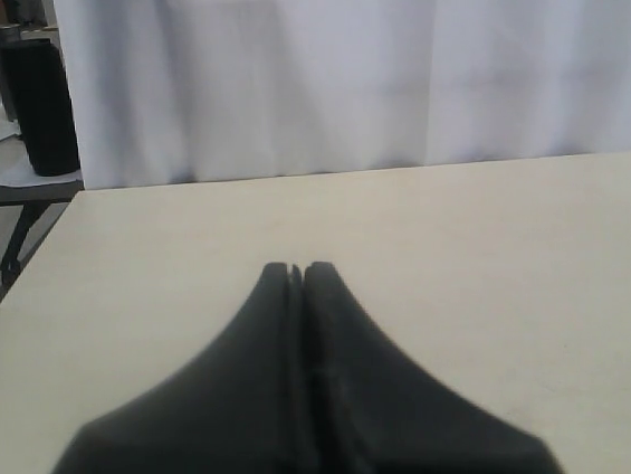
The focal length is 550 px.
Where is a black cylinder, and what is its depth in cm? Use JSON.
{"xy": [34, 68], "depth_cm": 73.0}
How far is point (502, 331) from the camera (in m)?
0.423
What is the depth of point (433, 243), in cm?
54.2
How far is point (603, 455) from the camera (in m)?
0.322
